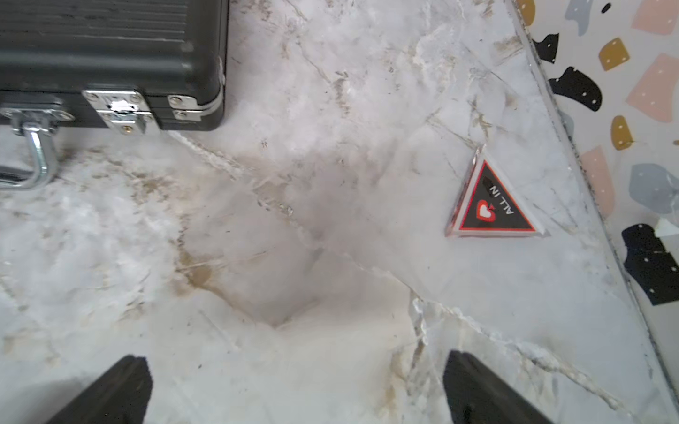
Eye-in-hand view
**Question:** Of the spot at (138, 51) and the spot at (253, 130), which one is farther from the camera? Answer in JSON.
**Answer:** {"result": "spot at (253, 130)"}

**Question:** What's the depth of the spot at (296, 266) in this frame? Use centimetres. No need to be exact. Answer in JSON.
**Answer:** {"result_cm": 19}

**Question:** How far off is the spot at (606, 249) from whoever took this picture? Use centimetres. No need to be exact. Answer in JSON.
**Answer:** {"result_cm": 25}

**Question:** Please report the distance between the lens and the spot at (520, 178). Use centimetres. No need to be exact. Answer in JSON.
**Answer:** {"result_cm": 25}

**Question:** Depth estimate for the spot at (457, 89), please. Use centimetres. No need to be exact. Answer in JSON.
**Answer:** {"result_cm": 25}

